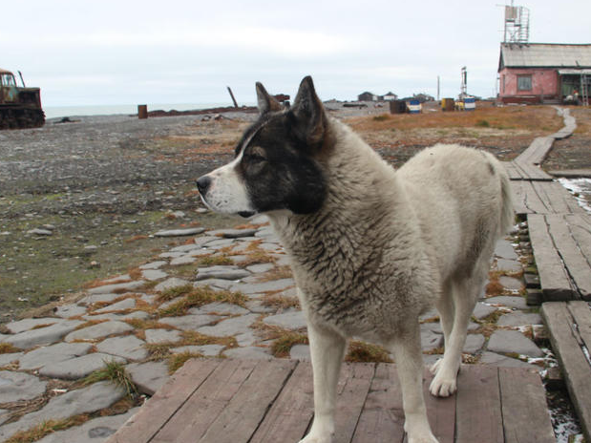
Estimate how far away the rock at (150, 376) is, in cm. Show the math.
Endpoints: (126, 371), (169, 371)
Real size ≈ 30.6 cm
Size in the image = 169 − 126 = 43 px
Focal length ≈ 560 px
Distance = focal length × real size ÷ size in the image = 560 × 30.6 ÷ 43 = 398.5 cm
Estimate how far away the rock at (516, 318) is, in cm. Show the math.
Endpoints: (498, 319), (541, 319)
Real size ≈ 37.7 cm
Size in the image = 541 − 498 = 43 px
Distance = focal length × real size ÷ size in the image = 560 × 37.7 ÷ 43 = 491.0 cm
